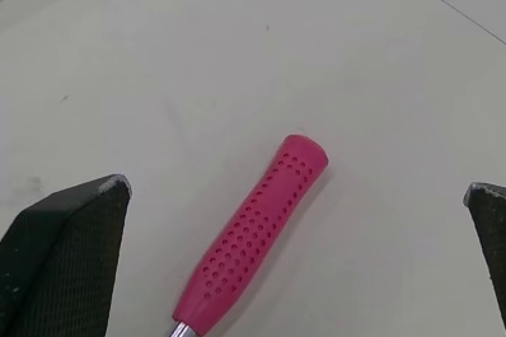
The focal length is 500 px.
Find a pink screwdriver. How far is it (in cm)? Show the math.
Pixel: (230, 263)
Edge pixels: (183, 292), (220, 317)
Span in pixels = √((220 - 183)² + (317 - 292)²) = 45 px
True span ≈ 1.8 cm
Distance = focal length · true span / span in pixels = 500 · 1.8 / 45 = 20.0 cm
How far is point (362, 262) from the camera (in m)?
0.229
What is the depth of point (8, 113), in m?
0.239
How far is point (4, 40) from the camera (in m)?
0.257
